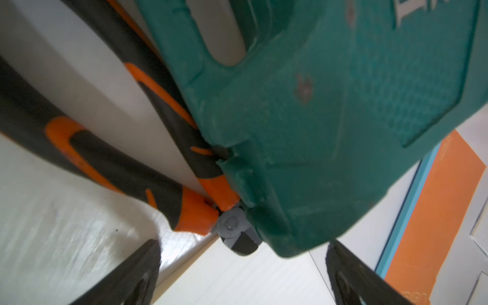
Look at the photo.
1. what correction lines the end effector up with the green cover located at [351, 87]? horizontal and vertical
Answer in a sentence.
Pointing the fingers straight at the green cover located at [351, 87] calls for a shift of 3.7 centimeters to the right and 8.0 centimeters up.
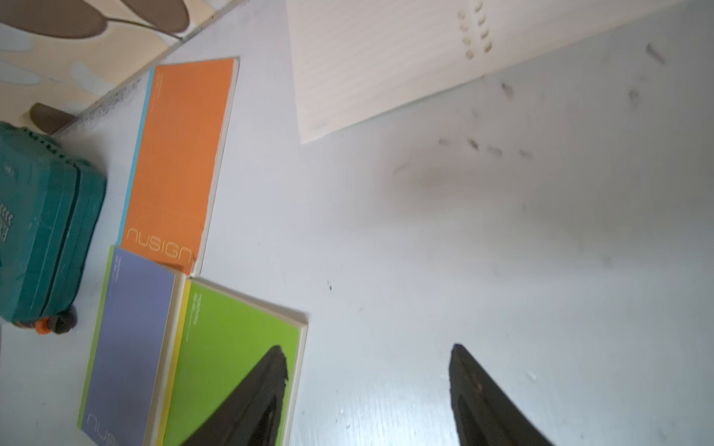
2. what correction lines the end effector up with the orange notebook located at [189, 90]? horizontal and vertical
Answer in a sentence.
Pointing the fingers straight at the orange notebook located at [189, 90] calls for a shift of 19.5 centimeters to the left and 8.5 centimeters up.
